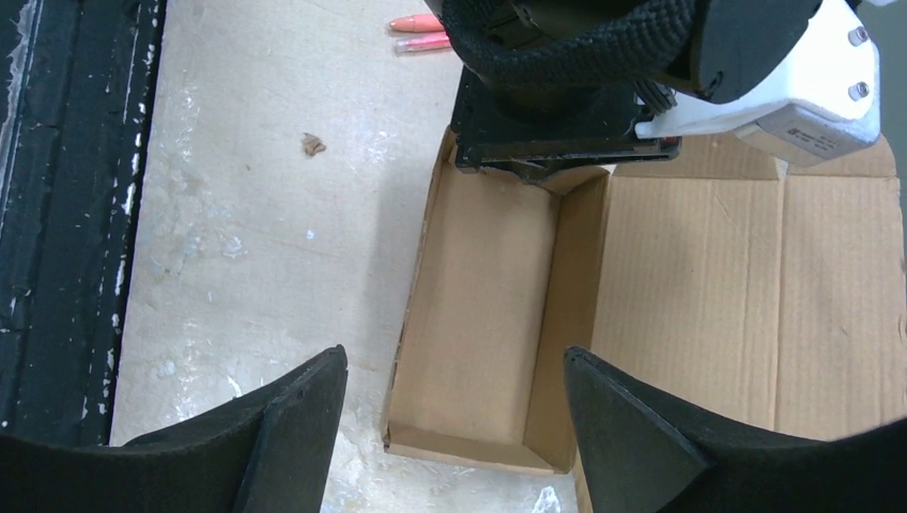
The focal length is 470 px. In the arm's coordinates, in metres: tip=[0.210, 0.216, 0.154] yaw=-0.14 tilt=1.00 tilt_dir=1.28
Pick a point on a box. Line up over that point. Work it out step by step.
Box: at (707, 264)
Going straight down, the gripper lands at: (406, 344)
Gap right in the image ~ 0.152 m
Gap up in the image ~ 0.042 m
Image right, in the arm's axes = (cos(yaw), sin(yaw)) = (cos(-0.14), sin(-0.14)) = (0.990, -0.140)
Image up, in the arm's axes = (-sin(yaw), cos(yaw)) = (0.140, 0.990)
Move = gap right * image right + gap up * image up = 0.152 * (0.990, -0.140) + 0.042 * (0.140, 0.990) = (0.156, 0.020) m
New position = tip + move = (0.210, 0.216) + (0.156, 0.020) = (0.366, 0.236) m
Distance to move = sqrt(0.156**2 + 0.020**2) = 0.157 m
Lined up to begin with (within 0.02 m)? 0.157 >= 0.02, so no
